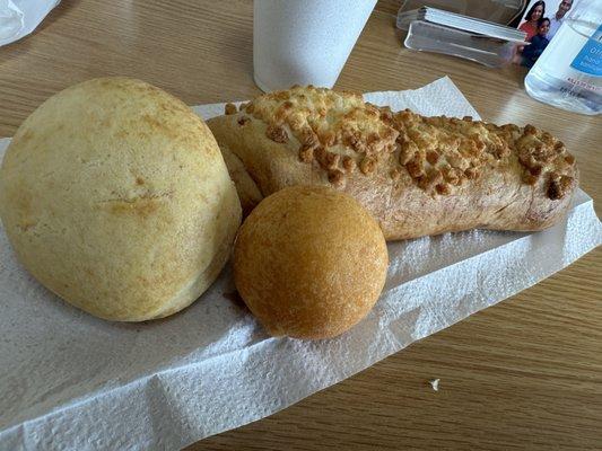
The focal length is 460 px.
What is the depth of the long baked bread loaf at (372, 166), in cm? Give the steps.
Endpoints: (207, 125), (574, 190)
Real size: about 16.4 cm
Size in the image = sqrt((574 - 207)^2 + (190 - 125)^2) = 373 px
Distance = focal length * real size / size in the image = 460 * 16.4 / 373 = 20.2 cm
